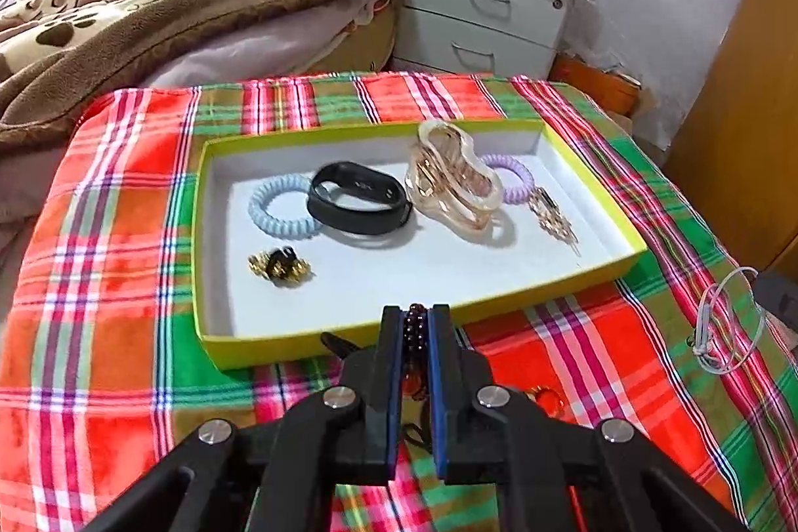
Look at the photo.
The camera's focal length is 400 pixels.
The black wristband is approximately 69 mm in width.
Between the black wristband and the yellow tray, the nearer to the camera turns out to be the yellow tray.
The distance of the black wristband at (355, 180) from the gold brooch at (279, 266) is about 84 mm.
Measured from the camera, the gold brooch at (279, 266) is 213 mm away.
